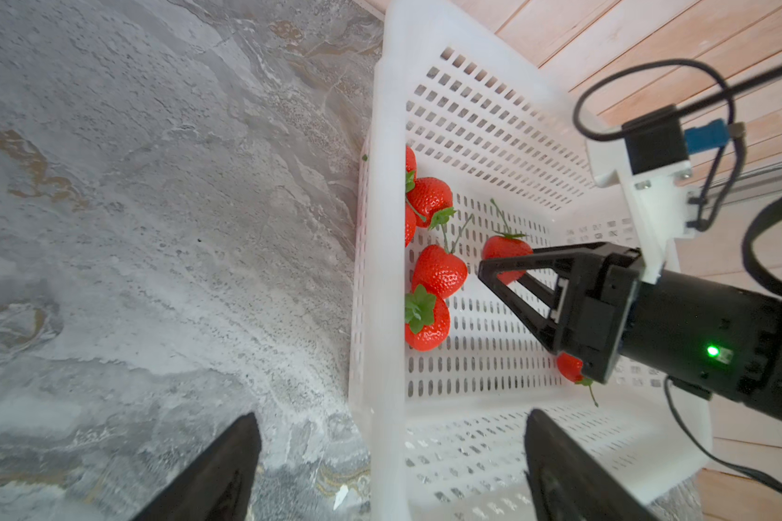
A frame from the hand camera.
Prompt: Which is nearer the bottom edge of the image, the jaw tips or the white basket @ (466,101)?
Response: the jaw tips

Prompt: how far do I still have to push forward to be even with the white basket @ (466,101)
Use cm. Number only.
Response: 18.7

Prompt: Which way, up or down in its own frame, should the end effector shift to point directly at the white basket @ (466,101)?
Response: up

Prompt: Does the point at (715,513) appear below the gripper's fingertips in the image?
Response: yes

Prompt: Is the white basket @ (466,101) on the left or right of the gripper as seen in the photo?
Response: right

